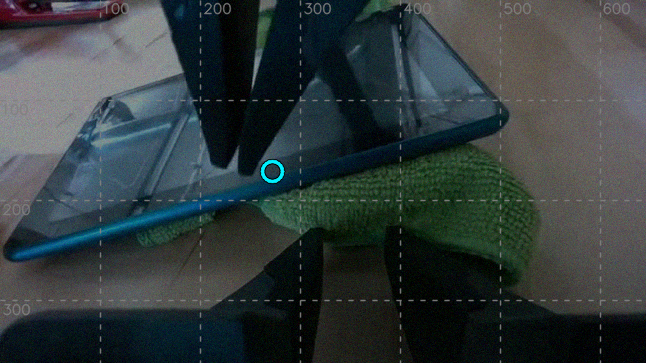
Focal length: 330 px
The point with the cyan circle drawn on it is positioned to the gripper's left.
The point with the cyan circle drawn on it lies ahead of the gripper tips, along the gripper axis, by 22 millimeters.
